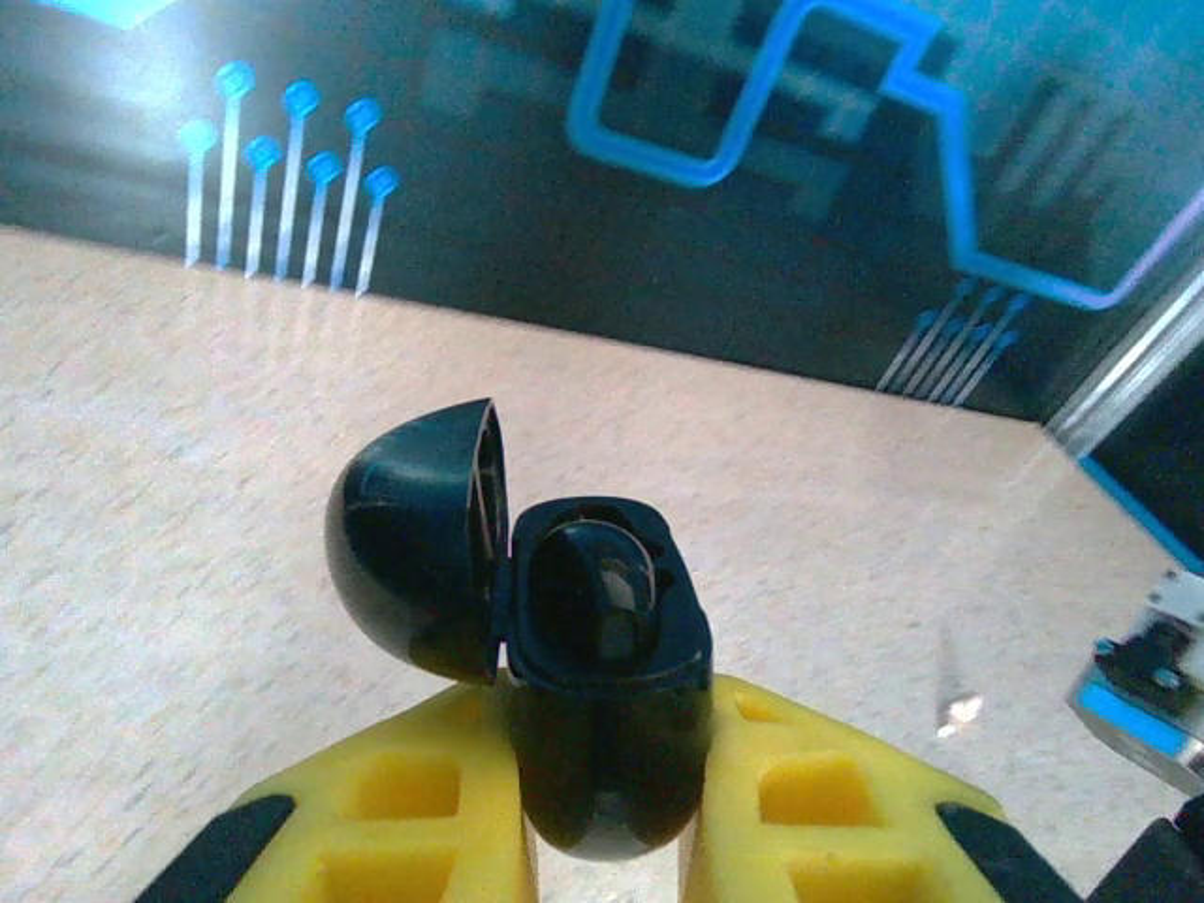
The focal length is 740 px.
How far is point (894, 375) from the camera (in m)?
0.729
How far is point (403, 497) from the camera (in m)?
0.067
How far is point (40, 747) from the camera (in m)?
0.248
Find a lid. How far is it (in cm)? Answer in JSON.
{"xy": [416, 512], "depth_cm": 6.7}
